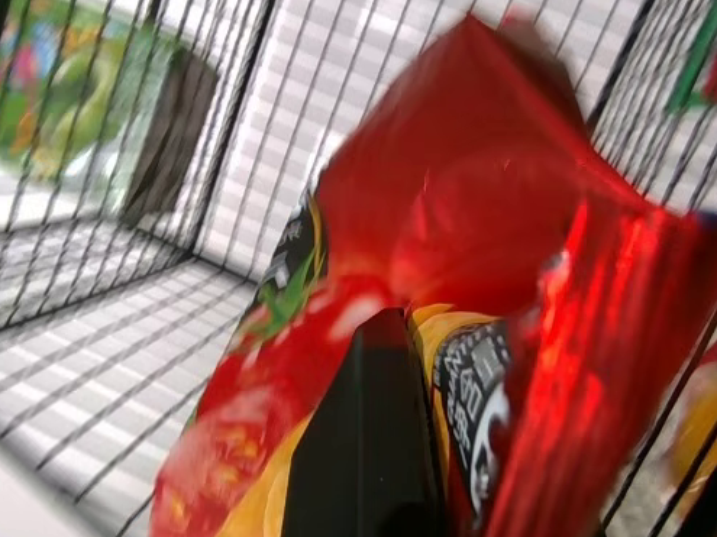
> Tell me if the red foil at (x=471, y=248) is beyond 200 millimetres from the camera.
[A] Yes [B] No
B
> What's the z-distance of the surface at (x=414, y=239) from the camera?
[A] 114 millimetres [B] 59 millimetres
A
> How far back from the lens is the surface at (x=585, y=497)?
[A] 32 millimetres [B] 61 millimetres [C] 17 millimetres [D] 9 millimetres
B
